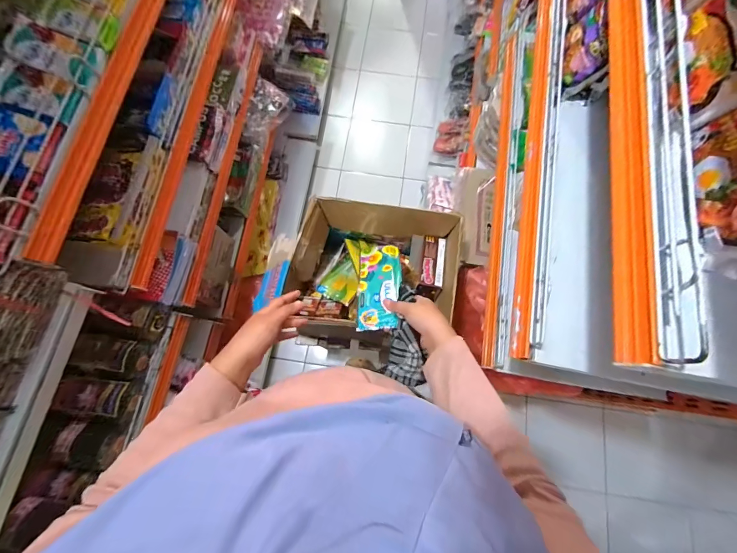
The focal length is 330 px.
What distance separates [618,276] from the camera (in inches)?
13.25

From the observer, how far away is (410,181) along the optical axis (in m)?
1.54

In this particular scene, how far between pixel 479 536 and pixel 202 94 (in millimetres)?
968

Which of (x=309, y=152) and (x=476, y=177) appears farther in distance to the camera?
(x=309, y=152)

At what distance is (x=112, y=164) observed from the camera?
2.144 ft

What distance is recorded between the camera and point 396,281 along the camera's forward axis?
652mm

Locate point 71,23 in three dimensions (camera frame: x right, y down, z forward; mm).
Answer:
(-475, -406, 535)

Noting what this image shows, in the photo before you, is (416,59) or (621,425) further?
(416,59)

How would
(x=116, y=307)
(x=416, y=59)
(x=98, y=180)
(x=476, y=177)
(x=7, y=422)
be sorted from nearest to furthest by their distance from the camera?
(x=7, y=422), (x=98, y=180), (x=116, y=307), (x=476, y=177), (x=416, y=59)

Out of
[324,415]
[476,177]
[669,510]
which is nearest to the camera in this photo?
[324,415]

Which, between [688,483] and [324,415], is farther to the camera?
[688,483]

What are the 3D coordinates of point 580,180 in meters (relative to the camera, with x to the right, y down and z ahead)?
(0.342, -0.155, 0.541)

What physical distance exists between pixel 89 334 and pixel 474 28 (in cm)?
165.4

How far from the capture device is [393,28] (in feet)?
5.87

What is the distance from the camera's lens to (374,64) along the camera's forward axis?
5.635ft

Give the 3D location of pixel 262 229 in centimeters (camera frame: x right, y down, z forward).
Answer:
(-42.7, -18.7, 134.1)

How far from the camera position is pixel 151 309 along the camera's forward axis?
78.0 centimetres

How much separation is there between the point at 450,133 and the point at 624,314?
1341mm

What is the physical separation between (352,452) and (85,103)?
2.113ft

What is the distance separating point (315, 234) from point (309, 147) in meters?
0.90

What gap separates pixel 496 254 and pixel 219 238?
799 millimetres

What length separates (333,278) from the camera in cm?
81.4

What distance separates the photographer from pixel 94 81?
20.75 inches
